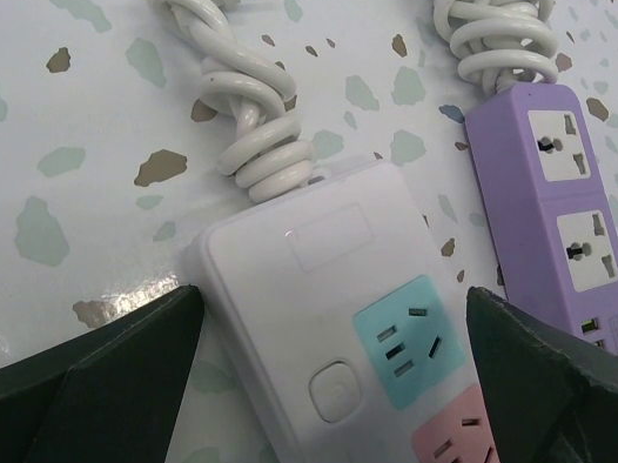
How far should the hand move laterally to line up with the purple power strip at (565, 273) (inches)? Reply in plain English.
Looks like 3.8 inches to the right.
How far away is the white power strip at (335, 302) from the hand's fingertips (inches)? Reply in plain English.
Estimated at 0.4 inches.
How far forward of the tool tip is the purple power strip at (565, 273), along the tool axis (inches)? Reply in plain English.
1.2 inches forward.
